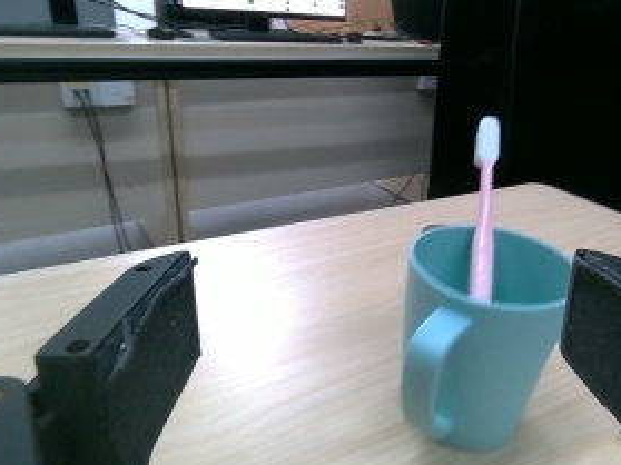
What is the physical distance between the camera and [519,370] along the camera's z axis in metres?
0.221

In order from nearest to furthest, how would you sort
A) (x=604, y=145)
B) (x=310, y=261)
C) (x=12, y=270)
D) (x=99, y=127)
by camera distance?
(x=310, y=261) < (x=604, y=145) < (x=99, y=127) < (x=12, y=270)

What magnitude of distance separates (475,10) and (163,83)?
2.886 feet

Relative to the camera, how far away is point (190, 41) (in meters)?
1.475

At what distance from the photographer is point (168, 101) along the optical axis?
136.4 centimetres

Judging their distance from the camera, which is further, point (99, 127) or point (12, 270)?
point (12, 270)

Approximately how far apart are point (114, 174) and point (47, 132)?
0.191 m

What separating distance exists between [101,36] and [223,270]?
121.6 cm

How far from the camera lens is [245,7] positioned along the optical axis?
5.339 feet

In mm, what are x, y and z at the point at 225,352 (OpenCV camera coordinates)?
(-57, 81, 326)

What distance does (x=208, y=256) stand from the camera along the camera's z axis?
0.446 meters

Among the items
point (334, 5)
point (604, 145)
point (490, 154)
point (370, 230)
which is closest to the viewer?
point (490, 154)

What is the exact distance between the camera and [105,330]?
66mm

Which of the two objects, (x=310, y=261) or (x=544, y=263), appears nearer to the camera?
(x=544, y=263)

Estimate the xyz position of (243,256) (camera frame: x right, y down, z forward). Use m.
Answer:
(-0.061, 0.023, 0.448)

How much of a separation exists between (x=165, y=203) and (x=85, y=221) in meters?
0.226

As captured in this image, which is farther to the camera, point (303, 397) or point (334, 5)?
point (334, 5)

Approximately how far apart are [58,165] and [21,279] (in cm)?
99.9

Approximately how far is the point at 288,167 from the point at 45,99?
725 millimetres

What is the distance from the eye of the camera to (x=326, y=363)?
0.319m

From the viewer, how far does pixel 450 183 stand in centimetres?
143.0

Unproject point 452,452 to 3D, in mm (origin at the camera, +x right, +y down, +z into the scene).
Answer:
(78, 120, 255)

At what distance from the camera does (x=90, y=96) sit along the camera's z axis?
1.236 m
